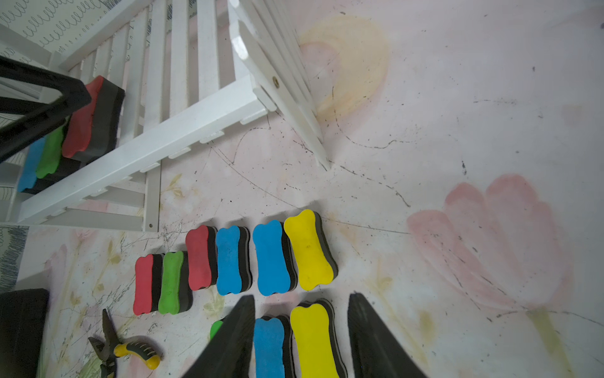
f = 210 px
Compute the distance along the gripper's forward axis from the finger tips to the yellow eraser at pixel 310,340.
That'd be 5.2 centimetres.
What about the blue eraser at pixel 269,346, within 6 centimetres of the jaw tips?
Nope.
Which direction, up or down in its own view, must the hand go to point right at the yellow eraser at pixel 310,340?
It has to go down to point at the yellow eraser at pixel 310,340.
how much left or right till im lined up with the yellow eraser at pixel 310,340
Estimate: 1.0 centimetres to the right.
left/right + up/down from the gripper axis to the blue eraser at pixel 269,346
The sideways and vertical offset from the gripper's axis to the blue eraser at pixel 269,346 is 3.0 centimetres to the left and 13.7 centimetres down.
